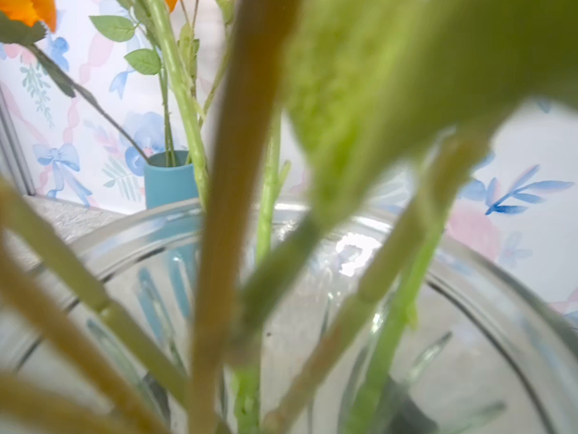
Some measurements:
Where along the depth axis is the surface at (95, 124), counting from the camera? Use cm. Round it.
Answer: 64 cm.
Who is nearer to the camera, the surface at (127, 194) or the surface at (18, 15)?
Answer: The surface at (18, 15).
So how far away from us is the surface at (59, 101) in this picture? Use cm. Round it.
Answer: 64 cm.
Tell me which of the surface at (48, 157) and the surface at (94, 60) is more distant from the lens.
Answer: The surface at (48, 157).
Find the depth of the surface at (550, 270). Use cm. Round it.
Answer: 52 cm.
